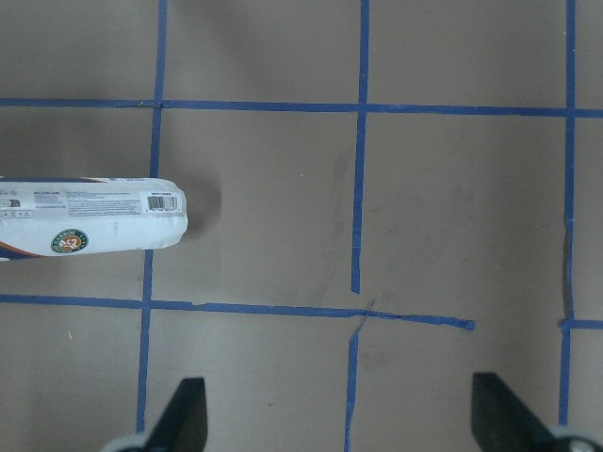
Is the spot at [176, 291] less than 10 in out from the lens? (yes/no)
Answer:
No.
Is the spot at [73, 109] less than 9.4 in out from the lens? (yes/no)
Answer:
No.
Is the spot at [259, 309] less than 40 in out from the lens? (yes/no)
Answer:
Yes.
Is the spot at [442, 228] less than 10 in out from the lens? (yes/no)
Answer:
No.
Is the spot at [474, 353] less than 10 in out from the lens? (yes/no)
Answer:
No.
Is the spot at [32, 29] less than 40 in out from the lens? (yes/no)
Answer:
Yes.
